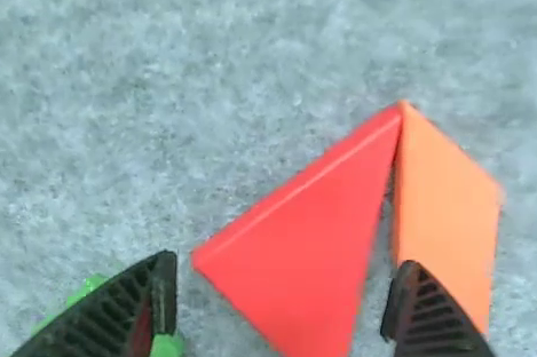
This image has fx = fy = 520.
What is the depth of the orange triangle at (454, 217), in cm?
13.1
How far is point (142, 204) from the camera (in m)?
0.15
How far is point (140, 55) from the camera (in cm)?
13.1
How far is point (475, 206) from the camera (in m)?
0.13
